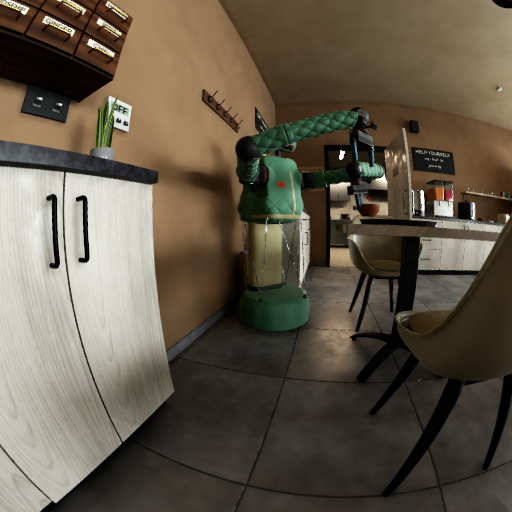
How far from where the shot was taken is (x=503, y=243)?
199mm

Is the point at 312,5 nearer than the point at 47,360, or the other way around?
the point at 47,360

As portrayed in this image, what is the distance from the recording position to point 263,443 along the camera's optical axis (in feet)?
2.03

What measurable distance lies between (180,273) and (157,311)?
58.1cm

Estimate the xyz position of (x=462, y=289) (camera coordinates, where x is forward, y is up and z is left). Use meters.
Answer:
(2.071, -0.416, -2.565)

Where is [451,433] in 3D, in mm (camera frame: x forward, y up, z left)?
(456, -655, -722)

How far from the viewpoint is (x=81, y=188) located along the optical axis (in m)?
0.42

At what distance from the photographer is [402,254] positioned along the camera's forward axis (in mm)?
1016

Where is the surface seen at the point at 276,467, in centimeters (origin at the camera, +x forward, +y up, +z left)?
(51.1, -65.6, -6.4)

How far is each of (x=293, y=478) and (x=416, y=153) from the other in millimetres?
4532

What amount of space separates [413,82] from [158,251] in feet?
13.48

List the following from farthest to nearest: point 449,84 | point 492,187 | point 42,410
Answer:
point 492,187 → point 449,84 → point 42,410

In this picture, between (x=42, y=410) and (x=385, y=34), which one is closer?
(x=42, y=410)

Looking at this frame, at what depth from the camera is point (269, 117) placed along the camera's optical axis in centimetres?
330.6

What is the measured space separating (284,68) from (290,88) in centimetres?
58.7

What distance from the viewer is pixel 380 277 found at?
1.45m

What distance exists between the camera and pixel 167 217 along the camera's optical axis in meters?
1.14

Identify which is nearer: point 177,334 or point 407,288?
point 407,288

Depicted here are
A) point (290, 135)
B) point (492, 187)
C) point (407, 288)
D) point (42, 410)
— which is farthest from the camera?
point (492, 187)

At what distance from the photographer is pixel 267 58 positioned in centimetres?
233.2

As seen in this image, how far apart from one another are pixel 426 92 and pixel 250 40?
2.91m

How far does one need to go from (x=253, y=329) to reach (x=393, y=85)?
4004mm

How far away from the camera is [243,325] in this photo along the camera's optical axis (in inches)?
64.83
